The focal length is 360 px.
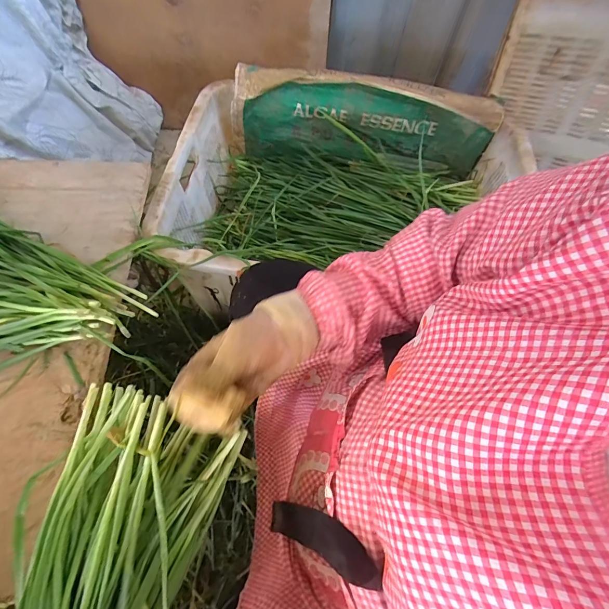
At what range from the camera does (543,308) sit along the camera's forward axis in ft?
0.683

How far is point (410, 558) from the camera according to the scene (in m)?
0.173

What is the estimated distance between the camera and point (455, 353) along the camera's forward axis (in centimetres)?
22.5

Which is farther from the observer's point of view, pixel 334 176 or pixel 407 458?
pixel 334 176

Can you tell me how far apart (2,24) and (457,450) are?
116.2 centimetres

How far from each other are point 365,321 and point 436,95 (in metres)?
0.590

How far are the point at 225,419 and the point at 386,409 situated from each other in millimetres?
115

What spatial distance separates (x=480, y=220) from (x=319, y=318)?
16.3cm

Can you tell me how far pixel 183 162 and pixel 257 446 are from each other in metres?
0.512

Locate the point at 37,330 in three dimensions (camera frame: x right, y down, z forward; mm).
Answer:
(-322, 31, 432)

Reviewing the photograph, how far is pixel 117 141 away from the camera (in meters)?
1.002

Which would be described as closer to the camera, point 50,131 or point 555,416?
point 555,416

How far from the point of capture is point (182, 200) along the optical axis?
671 mm

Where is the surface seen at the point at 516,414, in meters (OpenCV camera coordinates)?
(0.096, 0.050, 0.163)

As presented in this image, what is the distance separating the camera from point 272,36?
37.17 inches

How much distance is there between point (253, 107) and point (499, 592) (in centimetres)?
84.5

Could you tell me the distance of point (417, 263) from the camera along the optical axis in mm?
338

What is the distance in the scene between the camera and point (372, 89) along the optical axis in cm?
72.3

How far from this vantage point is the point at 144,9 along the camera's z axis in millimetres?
915

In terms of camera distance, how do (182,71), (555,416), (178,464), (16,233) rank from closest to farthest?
(555,416)
(178,464)
(16,233)
(182,71)

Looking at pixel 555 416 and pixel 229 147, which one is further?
pixel 229 147

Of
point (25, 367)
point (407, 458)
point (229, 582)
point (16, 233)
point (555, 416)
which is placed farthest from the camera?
point (229, 582)

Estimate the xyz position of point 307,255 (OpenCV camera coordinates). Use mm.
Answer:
(6, -96, 709)
